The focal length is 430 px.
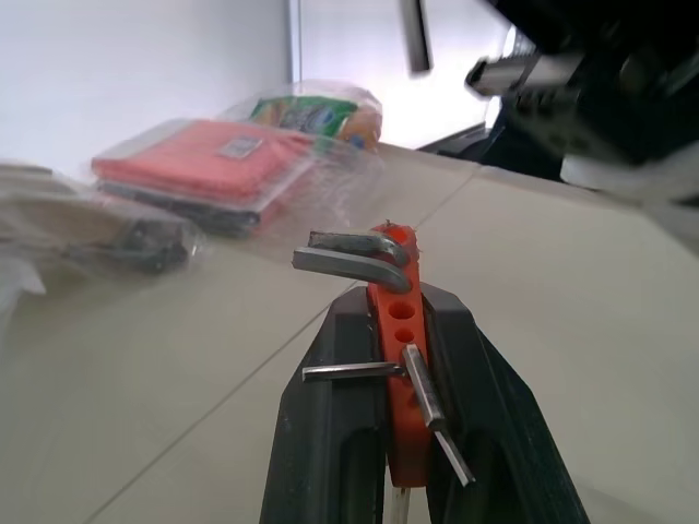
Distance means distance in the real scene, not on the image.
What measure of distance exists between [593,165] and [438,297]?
0.075 m

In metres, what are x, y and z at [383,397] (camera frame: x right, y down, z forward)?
(0.005, 0.019, 0.062)

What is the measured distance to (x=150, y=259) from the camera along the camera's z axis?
0.401m

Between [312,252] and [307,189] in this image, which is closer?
[312,252]

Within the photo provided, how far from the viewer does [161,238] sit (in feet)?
1.339

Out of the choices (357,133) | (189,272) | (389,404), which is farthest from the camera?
(357,133)

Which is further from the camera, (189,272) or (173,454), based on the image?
(189,272)

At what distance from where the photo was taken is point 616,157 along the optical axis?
0.364 ft

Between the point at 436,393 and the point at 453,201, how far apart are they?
1.804ft

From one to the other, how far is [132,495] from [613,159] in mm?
270

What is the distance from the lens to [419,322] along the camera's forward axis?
2.87 inches

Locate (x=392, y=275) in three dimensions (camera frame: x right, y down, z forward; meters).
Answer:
(0.007, 0.002, 0.078)

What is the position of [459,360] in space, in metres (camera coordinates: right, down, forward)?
(0.016, 0.014, 0.066)

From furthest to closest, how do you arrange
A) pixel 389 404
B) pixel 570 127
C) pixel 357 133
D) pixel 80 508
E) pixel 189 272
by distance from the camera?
pixel 357 133 > pixel 189 272 > pixel 80 508 > pixel 570 127 > pixel 389 404

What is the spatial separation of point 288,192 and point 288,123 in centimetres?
26.8

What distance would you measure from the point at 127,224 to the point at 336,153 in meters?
0.294

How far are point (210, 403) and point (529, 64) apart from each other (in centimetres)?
26.6

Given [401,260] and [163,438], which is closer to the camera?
[401,260]

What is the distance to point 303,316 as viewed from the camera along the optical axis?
368 mm

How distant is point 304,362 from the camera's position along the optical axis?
0.070 m

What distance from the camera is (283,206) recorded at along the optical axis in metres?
0.482

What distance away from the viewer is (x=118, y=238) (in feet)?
1.233

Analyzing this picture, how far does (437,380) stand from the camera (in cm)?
6.5
